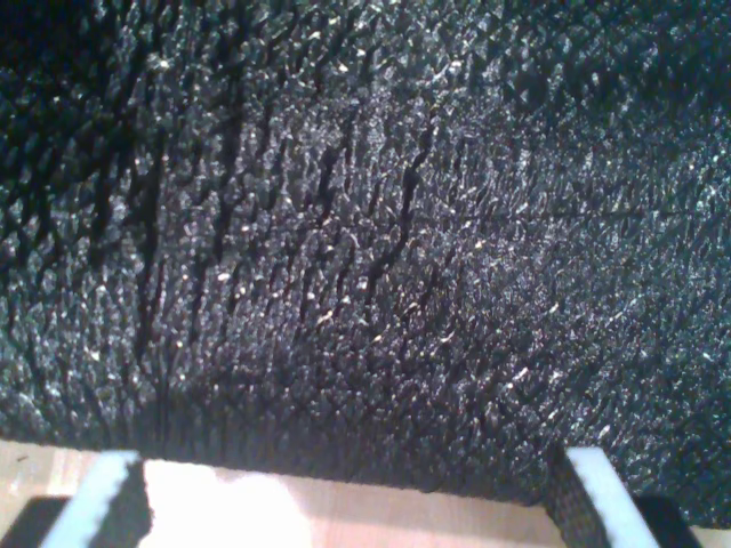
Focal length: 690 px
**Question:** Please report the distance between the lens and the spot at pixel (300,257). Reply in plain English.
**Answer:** Along the camera's viewing axis, the spot at pixel (300,257) is 24.8 cm out.

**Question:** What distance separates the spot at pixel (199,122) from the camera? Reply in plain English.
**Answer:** Looking through the camera, the spot at pixel (199,122) is about 25.8 cm away.

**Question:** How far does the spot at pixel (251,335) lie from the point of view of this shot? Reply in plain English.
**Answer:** The spot at pixel (251,335) sits 24.1 cm from the camera.

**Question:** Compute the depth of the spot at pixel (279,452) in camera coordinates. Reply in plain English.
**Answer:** The range from the camera to the spot at pixel (279,452) is 24.1 cm.

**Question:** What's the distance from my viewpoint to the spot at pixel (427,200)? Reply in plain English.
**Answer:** The depth of the spot at pixel (427,200) is 25.8 cm.

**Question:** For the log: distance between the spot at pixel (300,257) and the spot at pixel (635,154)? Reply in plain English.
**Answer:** Going straight from the spot at pixel (300,257) to the spot at pixel (635,154) covers 13.6 cm.

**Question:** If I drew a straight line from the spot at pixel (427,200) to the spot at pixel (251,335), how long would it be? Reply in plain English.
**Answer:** From the spot at pixel (427,200) to the spot at pixel (251,335) it is 8.1 cm.

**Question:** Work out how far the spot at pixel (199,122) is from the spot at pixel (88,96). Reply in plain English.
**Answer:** distance from the spot at pixel (199,122) to the spot at pixel (88,96) is roughly 4.0 cm

